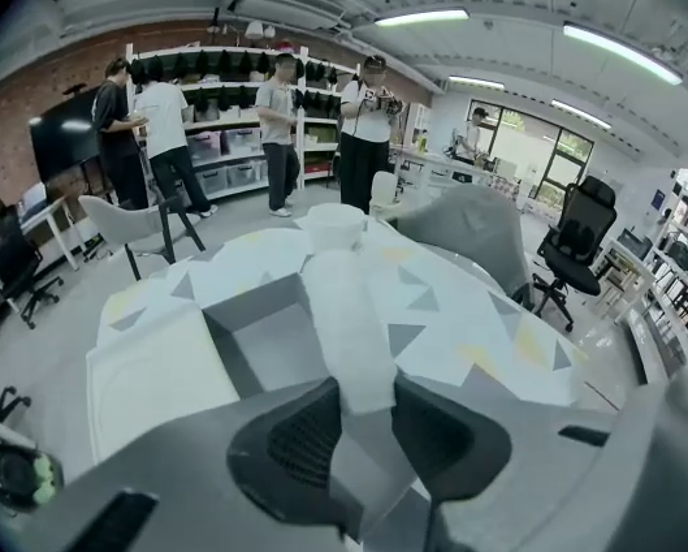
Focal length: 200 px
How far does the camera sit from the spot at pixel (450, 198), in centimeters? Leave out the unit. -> 65.5
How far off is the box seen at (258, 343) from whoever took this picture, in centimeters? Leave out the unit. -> 23.0
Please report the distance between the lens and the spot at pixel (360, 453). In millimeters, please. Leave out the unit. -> 142
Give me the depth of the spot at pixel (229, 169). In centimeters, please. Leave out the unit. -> 213.8
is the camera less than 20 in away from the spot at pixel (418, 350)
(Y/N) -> Y
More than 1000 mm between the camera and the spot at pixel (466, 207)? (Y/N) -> N
